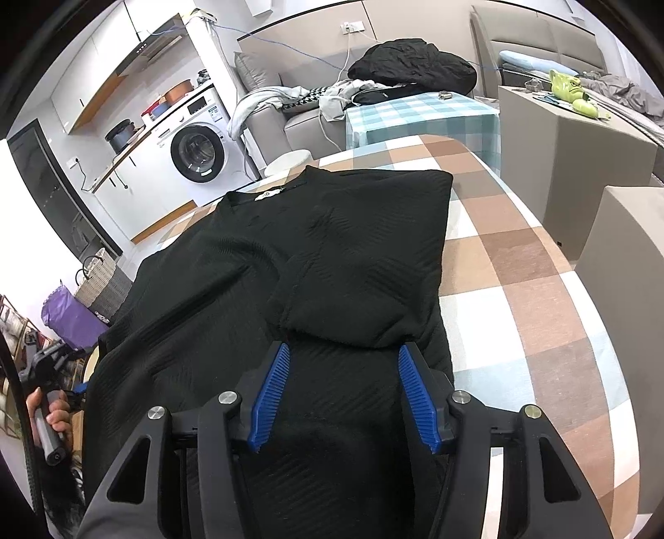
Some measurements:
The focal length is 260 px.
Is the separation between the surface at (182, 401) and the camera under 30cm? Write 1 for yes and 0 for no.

1

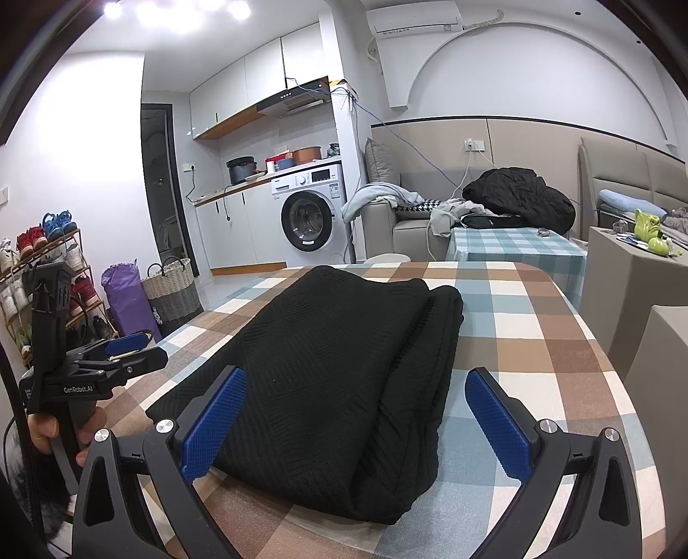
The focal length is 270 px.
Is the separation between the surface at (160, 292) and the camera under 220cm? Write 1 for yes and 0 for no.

1

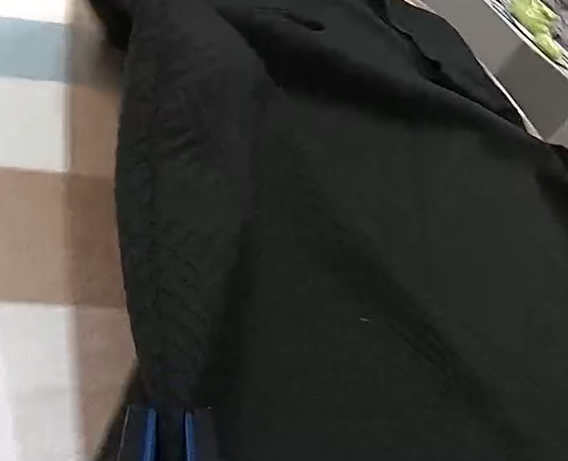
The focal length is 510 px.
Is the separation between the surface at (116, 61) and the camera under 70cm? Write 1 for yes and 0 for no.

1

